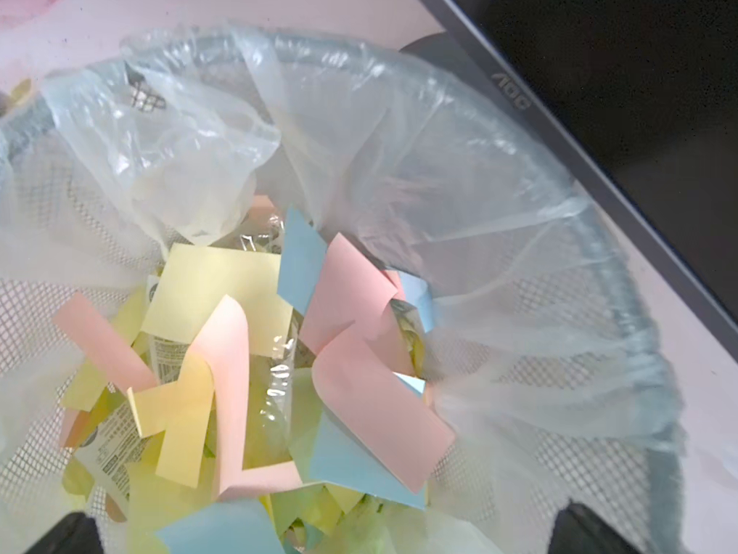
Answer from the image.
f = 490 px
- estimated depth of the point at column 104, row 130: 13.5 cm
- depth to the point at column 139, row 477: 21.0 cm
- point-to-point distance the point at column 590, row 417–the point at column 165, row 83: 16.5 cm
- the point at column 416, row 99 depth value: 15.3 cm
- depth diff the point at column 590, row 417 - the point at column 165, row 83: 3.1 cm
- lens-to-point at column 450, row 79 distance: 15.1 cm
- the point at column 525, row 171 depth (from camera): 15.4 cm
